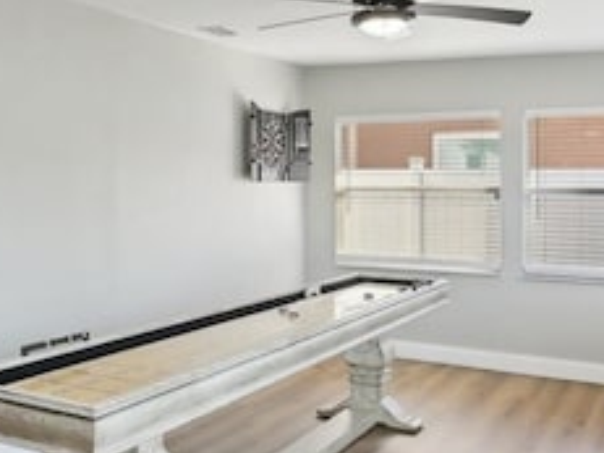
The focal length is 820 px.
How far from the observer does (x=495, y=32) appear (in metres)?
5.62

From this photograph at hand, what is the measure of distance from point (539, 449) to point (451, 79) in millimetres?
3175

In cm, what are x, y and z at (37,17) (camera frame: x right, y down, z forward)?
(-141, -112, 420)

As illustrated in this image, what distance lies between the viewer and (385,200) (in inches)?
291

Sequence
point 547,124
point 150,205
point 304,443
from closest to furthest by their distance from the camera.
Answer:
point 304,443 < point 150,205 < point 547,124

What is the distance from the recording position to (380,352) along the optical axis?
197 inches

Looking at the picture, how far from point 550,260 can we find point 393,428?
7.81 ft

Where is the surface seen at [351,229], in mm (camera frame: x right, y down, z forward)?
(405, 12, 7543)

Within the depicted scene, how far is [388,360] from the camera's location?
16.8 ft

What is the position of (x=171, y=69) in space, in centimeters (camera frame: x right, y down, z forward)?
(-89, -106, 544)

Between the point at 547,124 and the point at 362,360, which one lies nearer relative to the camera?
the point at 362,360

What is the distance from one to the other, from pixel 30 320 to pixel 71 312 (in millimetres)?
341

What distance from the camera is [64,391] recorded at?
266cm

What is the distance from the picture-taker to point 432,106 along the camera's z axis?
7.01m

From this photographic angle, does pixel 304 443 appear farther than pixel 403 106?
No

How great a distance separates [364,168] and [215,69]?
6.59 ft

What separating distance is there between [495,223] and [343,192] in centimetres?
133

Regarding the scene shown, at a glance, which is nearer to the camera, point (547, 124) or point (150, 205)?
point (150, 205)

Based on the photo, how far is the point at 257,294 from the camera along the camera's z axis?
666 cm

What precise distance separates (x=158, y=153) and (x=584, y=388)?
11.5 feet

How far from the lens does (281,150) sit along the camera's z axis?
272 inches

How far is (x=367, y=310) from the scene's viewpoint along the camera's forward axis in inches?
166

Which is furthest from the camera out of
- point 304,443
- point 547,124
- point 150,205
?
point 547,124
